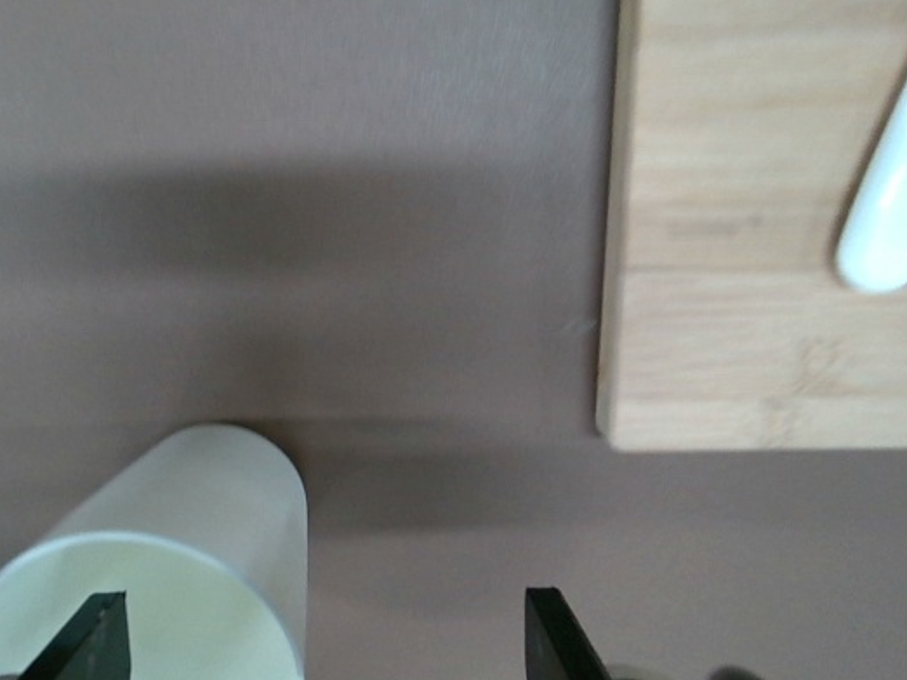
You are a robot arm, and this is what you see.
wrist view, how much up or down to line the jaws with the cutting board at (767, 46)?
A: 135 millimeters down B: 135 millimeters up
B
Please report the left/right offset of the cup at (195, 533) from the gripper.
A: 28 millimeters to the left B: 28 millimeters to the right
A
gripper pushed 30 millimeters where it points... still short of the cutting board at (767, 46)?
A: Yes B: No
B
From the gripper's perspective, how far above or below its aim is the cup at (195, 533)?
A: 22 millimeters up B: 22 millimeters down
A
Gripper needs to go left or right to reach the cutting board at (767, 46)?
A: right B: left
A
How far does the camera sit from the cup at (195, 533)?
A: 264 millimeters B: 148 millimeters C: 838 millimeters D: 470 millimeters
B
